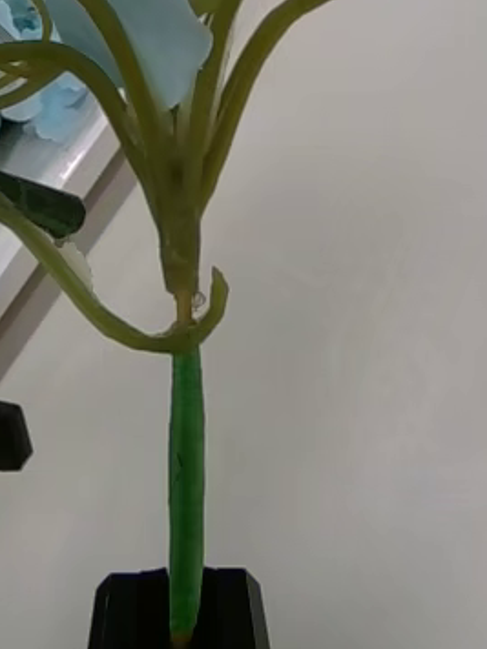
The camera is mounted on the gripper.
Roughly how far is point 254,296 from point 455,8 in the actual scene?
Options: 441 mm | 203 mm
203 mm

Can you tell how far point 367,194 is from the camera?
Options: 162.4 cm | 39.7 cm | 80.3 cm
39.7 cm

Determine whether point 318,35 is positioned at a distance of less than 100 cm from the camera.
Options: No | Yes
Yes

